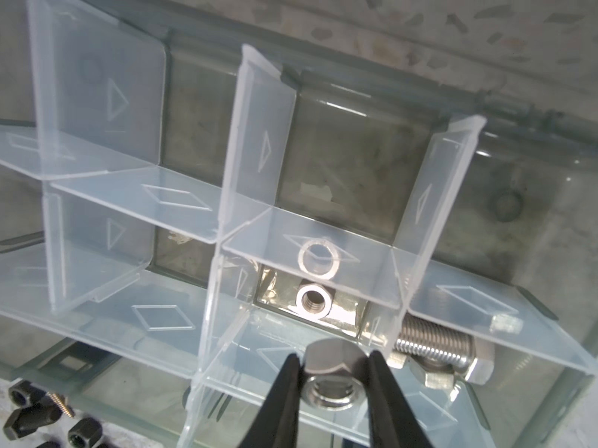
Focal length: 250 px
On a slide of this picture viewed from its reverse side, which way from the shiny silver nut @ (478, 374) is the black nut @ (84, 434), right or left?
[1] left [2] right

[2]

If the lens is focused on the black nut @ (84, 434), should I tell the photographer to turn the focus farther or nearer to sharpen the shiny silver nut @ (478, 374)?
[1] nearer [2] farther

[1]

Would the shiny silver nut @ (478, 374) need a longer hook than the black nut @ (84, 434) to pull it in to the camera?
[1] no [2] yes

[1]

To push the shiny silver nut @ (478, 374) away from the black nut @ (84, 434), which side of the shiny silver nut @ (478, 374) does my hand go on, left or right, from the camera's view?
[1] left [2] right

[1]

